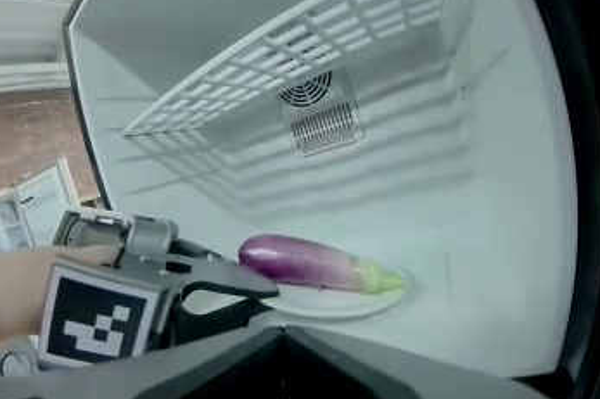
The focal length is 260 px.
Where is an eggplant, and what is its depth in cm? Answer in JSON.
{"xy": [306, 259], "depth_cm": 24.6}
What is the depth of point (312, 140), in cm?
36.3
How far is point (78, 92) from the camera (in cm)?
25.3
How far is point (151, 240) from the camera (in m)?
0.171
